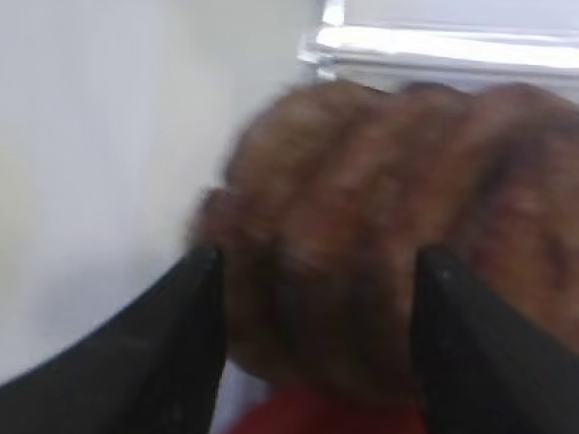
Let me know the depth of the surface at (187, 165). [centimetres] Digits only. 24
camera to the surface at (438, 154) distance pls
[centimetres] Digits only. 15
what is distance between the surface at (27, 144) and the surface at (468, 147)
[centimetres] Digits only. 18
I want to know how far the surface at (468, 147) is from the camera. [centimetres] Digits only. 15
